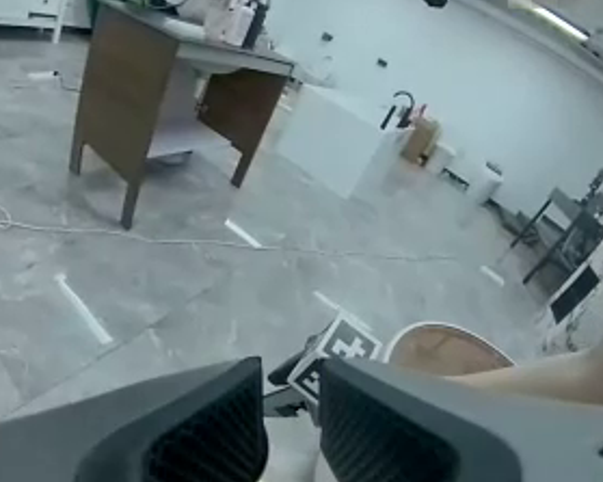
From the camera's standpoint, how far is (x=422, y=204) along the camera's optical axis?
307.0cm

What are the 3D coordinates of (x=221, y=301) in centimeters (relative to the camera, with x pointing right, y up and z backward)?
(-28.0, -21.8, -113.3)

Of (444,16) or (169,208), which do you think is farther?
(444,16)

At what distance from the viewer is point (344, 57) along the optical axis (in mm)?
4755

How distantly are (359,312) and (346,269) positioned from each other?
275 millimetres

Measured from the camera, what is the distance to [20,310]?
0.733m

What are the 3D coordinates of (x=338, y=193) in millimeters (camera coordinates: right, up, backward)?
(266, 340, -2317)

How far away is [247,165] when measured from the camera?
167.9 cm

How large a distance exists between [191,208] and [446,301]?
1491 mm

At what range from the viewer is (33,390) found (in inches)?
24.48

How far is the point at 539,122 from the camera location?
153.30 inches

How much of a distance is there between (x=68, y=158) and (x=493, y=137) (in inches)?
198.74

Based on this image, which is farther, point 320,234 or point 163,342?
point 320,234

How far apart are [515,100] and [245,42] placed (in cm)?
453.2

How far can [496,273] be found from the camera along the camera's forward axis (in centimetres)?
255.0

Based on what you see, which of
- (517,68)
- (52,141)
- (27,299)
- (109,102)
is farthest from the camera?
(517,68)

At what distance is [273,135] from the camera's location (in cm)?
270.9

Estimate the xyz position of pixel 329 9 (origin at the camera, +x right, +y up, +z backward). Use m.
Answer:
(0.508, 3.763, -4.539)

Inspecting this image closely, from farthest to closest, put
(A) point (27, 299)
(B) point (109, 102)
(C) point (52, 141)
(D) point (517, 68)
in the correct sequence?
(D) point (517, 68)
(C) point (52, 141)
(B) point (109, 102)
(A) point (27, 299)

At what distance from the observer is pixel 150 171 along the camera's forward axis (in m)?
1.501

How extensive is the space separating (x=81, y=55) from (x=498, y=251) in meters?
4.424

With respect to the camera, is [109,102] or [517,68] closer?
[109,102]

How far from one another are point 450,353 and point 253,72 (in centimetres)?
145.3
